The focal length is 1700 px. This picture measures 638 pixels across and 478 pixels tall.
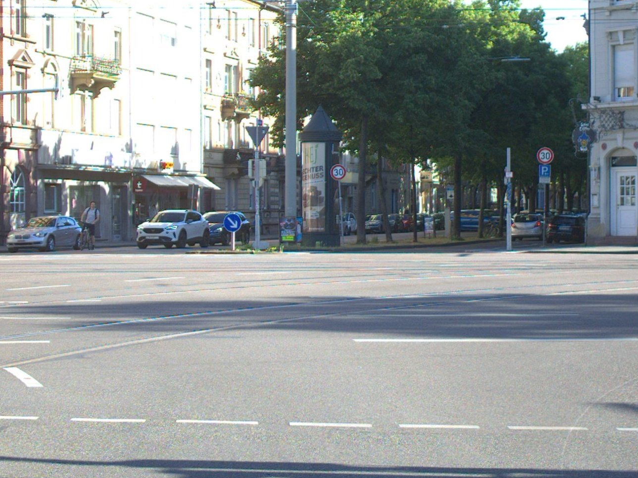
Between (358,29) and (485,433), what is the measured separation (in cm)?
5617

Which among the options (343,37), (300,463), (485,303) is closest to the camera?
(300,463)

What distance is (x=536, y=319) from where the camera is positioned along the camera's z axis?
65.8ft

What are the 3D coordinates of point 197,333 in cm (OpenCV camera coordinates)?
(-126, 97, 1755)

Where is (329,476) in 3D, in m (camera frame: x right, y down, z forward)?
(0.06, 1.25, 9.05)

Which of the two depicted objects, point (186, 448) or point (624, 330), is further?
point (624, 330)

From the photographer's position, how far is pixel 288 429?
1071cm

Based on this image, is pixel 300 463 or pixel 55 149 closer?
pixel 300 463

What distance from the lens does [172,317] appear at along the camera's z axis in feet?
64.9

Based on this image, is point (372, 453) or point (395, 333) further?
point (395, 333)

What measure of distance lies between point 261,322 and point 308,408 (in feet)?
23.9

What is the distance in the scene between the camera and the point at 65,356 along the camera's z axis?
15209mm

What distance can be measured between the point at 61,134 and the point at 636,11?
29320 mm

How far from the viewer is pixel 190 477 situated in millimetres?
8898

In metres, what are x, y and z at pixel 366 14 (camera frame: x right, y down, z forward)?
(1.86, -8.70, 66.23)

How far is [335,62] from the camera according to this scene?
222 feet

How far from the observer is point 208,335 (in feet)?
57.3

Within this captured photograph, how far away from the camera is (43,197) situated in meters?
76.0

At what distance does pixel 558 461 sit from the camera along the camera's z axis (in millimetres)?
9745

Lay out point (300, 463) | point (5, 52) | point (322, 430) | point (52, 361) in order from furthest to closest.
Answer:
point (5, 52) > point (52, 361) > point (322, 430) > point (300, 463)

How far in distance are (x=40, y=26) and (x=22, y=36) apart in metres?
2.13

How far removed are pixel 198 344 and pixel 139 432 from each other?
5895 millimetres

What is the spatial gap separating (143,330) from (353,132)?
155 ft
